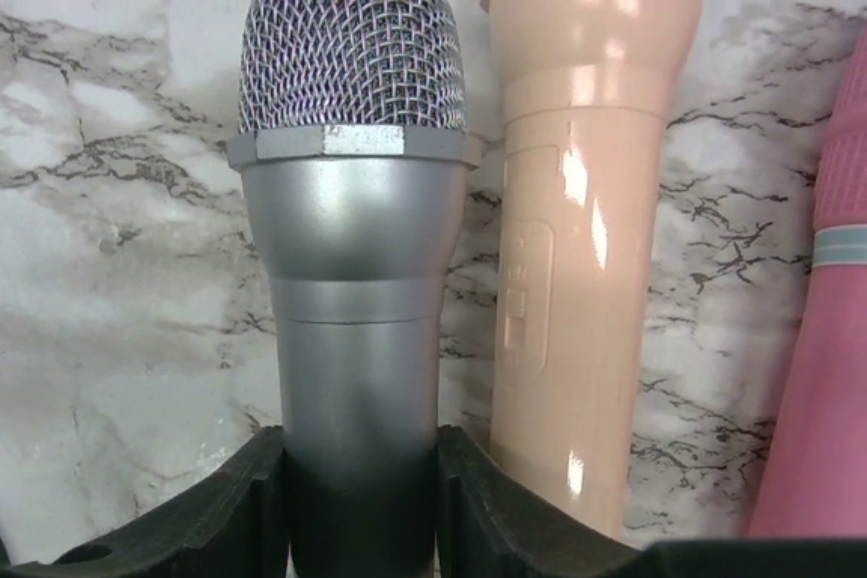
(1) Consider two statements: the pink microphone at (815, 477) is to the right of the beige microphone at (587, 66), and the pink microphone at (815, 477) is to the left of the beige microphone at (587, 66). Which statement holds, the second claim or the first claim? Format: JSON
Solution: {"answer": "the first claim"}
(2) Approaching the beige microphone at (587, 66) to sweep it apart from the pink microphone at (815, 477): come at it from the right or left, in camera terms? Format: JSON
Solution: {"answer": "right"}
